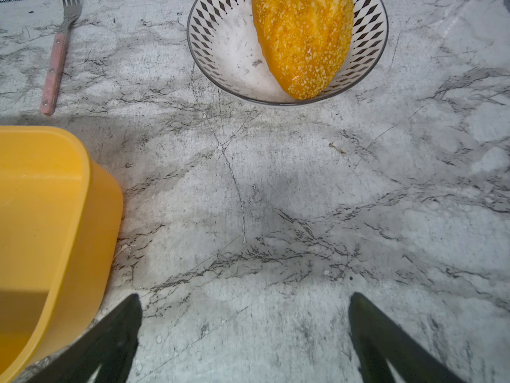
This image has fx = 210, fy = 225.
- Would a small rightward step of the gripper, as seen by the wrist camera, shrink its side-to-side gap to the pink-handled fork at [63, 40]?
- no
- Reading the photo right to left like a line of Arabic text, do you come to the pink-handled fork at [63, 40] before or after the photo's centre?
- after
